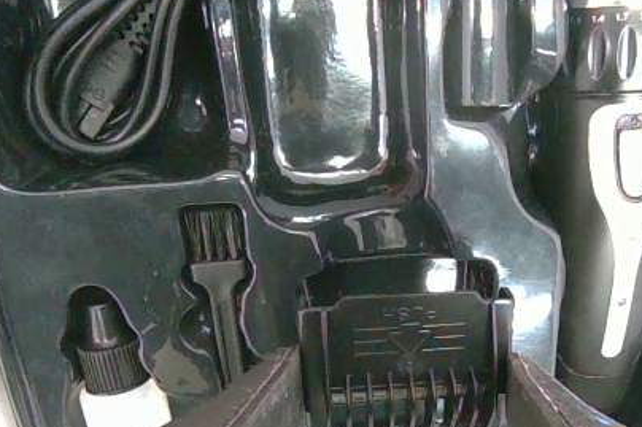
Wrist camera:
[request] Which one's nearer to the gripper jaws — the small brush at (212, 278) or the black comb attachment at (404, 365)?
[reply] The closer one is the black comb attachment.
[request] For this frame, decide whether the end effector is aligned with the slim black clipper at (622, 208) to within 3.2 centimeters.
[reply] no
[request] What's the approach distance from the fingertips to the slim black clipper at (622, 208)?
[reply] Still 4.2 centimeters.
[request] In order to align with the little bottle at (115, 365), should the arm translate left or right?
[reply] Left, I think.
